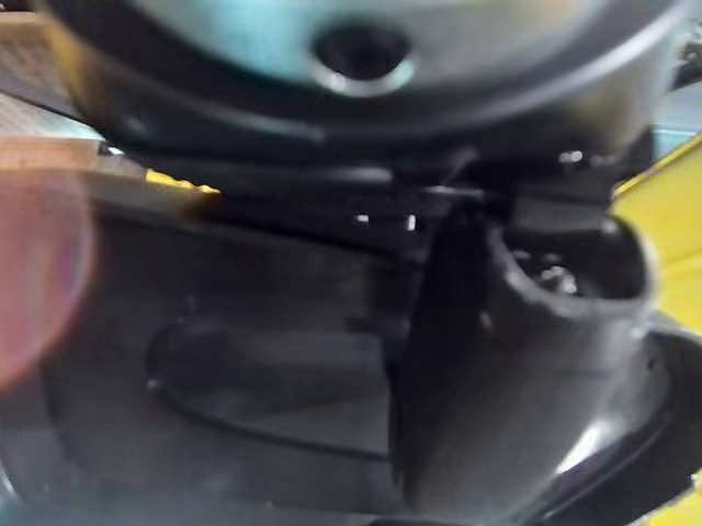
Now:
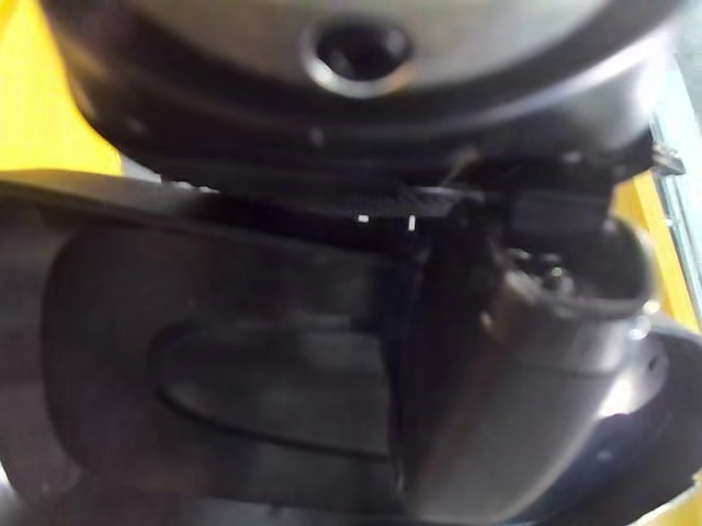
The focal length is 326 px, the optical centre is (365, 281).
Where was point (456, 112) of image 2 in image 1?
on the gripper
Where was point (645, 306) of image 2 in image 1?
on the gripper
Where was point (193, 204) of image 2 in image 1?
on the gripper
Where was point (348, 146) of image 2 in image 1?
on the gripper
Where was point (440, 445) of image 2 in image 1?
on the gripper
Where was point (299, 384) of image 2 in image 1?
moved
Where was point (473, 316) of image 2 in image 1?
on the gripper
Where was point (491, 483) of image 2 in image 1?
on the gripper
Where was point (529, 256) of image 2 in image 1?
on the gripper
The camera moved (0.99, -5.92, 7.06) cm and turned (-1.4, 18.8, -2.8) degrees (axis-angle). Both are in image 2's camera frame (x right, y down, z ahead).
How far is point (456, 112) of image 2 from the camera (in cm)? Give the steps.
Same point in image 1: it moves with the camera, so can't triangulate
Depth ~ 4.3 cm
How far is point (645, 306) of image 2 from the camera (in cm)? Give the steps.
Same point in image 1: it moves with the camera, so can't triangulate
Depth ~ 4.3 cm
